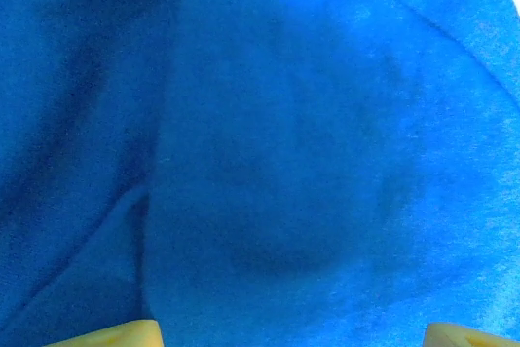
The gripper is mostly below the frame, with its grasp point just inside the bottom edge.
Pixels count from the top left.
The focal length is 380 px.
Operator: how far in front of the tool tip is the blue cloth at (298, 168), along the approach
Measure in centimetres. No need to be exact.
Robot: 3 centimetres.
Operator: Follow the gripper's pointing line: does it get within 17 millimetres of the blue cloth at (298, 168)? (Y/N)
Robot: N.
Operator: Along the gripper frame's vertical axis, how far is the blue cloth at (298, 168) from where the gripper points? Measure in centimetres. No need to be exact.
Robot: Up by 3 centimetres.
